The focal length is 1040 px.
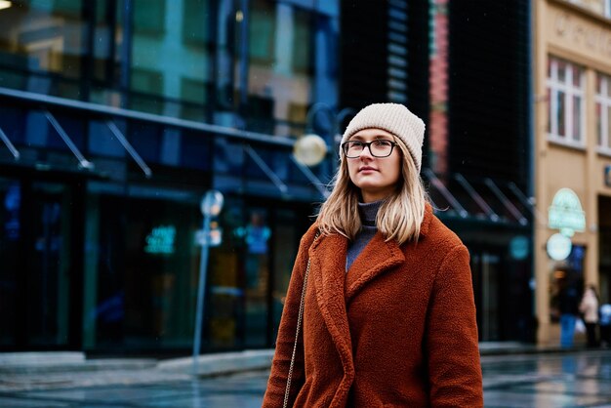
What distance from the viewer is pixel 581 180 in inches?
1344

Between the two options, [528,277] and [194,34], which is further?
[528,277]

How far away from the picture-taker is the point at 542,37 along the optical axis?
106 feet

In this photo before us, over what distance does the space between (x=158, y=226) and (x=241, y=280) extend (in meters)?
2.59

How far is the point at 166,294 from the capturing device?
2172 centimetres

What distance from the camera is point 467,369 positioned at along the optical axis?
300 cm

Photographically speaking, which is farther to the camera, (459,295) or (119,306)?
(119,306)

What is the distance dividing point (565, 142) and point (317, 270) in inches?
1240

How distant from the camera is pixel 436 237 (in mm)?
3105

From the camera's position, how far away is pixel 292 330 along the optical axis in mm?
3350

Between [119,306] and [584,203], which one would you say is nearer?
[119,306]

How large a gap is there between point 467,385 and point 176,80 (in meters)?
19.5

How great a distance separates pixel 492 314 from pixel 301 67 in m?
9.84

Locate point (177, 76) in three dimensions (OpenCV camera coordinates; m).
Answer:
(-2.70, -2.68, 22.00)

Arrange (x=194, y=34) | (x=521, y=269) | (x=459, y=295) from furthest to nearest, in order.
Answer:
(x=521, y=269) → (x=194, y=34) → (x=459, y=295)

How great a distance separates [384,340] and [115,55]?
60.8ft

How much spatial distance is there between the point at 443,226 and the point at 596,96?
33946mm

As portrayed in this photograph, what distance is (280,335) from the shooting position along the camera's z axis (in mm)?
3367

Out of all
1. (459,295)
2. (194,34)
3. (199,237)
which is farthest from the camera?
(194,34)

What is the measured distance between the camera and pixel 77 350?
19422 mm

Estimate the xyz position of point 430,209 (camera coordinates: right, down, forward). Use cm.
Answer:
(39, 2, 326)

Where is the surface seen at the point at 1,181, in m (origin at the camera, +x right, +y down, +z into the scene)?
(-5.32, -0.40, 18.30)

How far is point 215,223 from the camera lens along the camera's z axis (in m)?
21.9
